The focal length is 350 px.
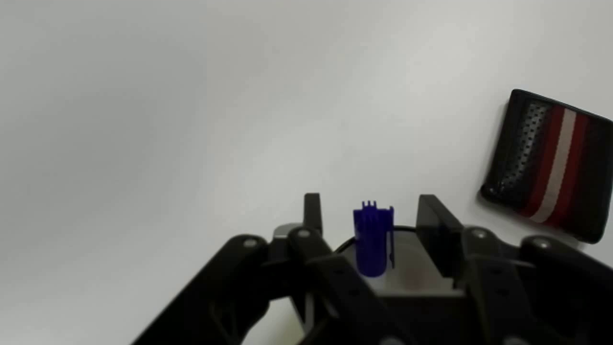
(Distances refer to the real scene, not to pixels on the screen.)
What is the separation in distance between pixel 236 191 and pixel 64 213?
125 mm

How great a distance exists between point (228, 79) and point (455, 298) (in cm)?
25.7

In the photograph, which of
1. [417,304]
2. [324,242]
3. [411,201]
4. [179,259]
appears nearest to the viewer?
[417,304]

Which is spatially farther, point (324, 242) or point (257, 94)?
point (257, 94)

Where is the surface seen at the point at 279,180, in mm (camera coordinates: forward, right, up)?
(276, -22, -5)

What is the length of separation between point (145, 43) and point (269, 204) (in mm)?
178

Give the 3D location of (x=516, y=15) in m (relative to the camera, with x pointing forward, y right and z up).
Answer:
(0.341, 0.202, 0.154)

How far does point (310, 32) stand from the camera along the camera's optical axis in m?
0.318

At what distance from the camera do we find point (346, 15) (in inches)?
12.86

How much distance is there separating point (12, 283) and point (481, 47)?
1.381 feet

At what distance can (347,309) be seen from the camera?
0.081 m

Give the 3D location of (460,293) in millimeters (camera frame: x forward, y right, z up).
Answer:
(100, 43, -34)

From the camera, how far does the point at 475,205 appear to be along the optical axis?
0.922 feet

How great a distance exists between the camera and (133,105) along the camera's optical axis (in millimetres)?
286

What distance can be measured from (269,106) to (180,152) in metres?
0.081

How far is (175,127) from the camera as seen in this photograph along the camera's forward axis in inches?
11.14

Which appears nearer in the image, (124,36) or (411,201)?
(411,201)

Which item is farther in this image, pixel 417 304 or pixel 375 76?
pixel 375 76

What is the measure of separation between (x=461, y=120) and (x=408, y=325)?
259mm

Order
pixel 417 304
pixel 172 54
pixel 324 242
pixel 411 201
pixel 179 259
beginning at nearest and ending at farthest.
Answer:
pixel 417 304 → pixel 324 242 → pixel 179 259 → pixel 411 201 → pixel 172 54

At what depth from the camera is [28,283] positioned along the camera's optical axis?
24.3 cm

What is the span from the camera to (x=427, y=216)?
6.15 inches

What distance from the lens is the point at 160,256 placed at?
25.4cm
